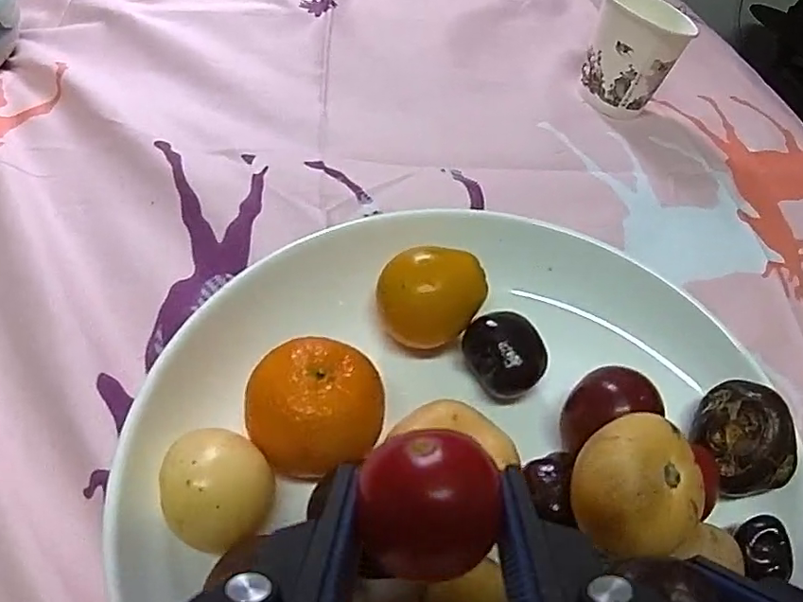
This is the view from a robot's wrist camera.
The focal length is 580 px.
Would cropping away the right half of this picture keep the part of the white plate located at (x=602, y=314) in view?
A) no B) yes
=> A) no
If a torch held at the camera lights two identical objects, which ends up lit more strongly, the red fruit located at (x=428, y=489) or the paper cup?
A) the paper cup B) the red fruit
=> B) the red fruit
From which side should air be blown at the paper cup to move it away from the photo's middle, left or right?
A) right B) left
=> B) left
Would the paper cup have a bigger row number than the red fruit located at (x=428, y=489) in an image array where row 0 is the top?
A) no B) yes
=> A) no
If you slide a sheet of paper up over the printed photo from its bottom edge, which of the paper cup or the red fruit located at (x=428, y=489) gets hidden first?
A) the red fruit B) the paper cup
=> A) the red fruit
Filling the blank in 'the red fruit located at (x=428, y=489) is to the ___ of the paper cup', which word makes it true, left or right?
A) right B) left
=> B) left
